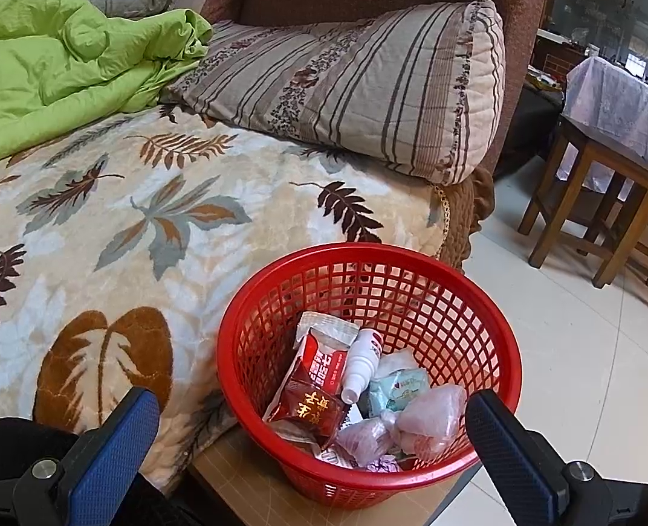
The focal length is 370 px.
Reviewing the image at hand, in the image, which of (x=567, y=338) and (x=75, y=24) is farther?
(x=567, y=338)

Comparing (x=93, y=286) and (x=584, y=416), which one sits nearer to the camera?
(x=93, y=286)

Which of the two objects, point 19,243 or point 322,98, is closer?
point 19,243

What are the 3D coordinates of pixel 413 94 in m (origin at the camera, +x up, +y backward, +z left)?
(0.215, -0.429, -0.114)

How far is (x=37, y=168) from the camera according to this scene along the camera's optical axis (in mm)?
432

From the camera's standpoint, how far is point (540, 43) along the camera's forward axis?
81.88 inches

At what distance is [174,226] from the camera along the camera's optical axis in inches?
13.45

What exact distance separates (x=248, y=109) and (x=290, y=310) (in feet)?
1.290

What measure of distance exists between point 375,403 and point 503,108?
21.95 inches

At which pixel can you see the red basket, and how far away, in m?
(440, 282), 0.306 m

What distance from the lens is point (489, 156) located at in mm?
562

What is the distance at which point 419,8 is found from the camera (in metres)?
0.512

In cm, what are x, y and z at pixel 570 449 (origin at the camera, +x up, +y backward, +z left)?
(-41.2, -63.0, -56.7)

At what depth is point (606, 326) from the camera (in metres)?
0.947

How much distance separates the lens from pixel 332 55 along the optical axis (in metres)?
0.553

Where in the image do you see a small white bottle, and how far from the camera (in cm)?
[360,364], 30.1 cm

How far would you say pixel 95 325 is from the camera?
24.1 cm

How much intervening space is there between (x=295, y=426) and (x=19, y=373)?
0.703 feet

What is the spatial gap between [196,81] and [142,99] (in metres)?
0.118
